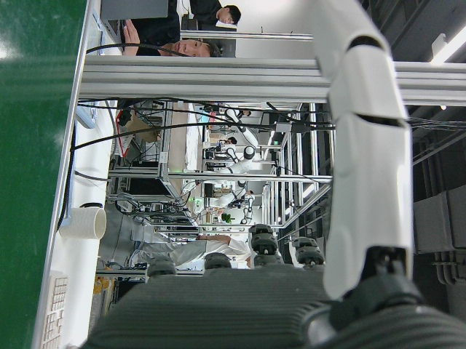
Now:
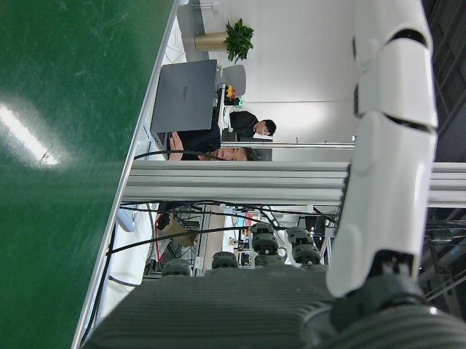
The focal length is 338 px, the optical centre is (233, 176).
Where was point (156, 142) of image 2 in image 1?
[109, 31]
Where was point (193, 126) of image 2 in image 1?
[148, 14]
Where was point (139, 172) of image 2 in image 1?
[93, 68]
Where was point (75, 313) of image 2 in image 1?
[49, 201]
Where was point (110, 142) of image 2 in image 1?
[58, 39]
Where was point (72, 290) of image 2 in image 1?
[43, 181]
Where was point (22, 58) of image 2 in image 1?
out of view
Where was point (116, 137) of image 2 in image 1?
[65, 33]
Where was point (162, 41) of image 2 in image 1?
out of view
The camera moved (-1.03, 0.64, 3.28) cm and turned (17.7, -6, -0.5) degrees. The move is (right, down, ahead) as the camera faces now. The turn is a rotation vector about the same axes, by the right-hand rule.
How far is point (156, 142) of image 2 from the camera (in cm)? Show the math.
Match in image 1: (109, 31)
Lens distortion: small
Without the rotation = (109, 31) rotated by (-17.7, 6, 0.5) degrees = (156, 145)
Shift in y = 145 - 142 = 3 px, too small to triangulate
Depth by eye ~ 125.4 cm
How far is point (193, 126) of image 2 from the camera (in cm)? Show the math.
Match in image 1: (148, 14)
Lens distortion: small
Without the rotation = (148, 14) rotated by (-17.7, 6, 0.5) degrees = (192, 130)
Shift in y = 130 - 126 = 4 px, too small to triangulate
Depth by eye ~ 117.5 cm
